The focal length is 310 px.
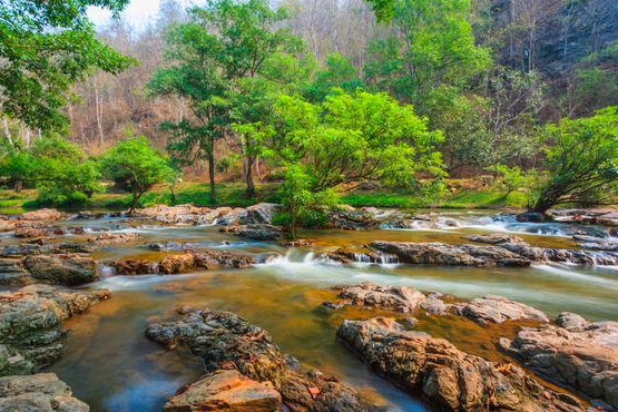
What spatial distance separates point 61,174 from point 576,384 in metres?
13.3

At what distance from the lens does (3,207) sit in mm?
26154

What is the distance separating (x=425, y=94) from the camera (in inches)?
1208

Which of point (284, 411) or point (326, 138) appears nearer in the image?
point (284, 411)

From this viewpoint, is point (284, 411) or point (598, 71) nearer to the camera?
point (284, 411)

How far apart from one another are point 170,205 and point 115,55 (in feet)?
66.0

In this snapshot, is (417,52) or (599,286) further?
(417,52)

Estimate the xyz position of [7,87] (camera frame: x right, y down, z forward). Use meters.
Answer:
(-8.34, -3.27, 8.77)

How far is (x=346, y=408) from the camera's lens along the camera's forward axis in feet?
10.7

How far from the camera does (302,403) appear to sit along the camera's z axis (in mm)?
3364

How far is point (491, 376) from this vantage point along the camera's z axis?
3.50m

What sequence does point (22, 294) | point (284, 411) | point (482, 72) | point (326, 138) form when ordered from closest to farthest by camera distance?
1. point (284, 411)
2. point (22, 294)
3. point (326, 138)
4. point (482, 72)

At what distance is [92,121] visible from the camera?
188 feet

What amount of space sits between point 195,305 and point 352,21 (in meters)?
56.7

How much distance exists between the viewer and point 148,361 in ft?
14.0

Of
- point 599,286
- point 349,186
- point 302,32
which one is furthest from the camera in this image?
point 302,32

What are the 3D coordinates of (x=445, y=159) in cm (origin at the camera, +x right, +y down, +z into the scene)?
(1523, -511, 3421)

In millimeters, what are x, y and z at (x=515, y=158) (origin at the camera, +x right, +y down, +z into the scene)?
(20675, -4727, 30783)

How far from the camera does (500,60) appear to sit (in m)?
43.4

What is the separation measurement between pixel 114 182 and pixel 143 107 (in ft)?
92.6

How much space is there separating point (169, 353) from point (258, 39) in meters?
26.5

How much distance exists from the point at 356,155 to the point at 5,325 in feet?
39.7

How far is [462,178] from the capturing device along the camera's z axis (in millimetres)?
31712
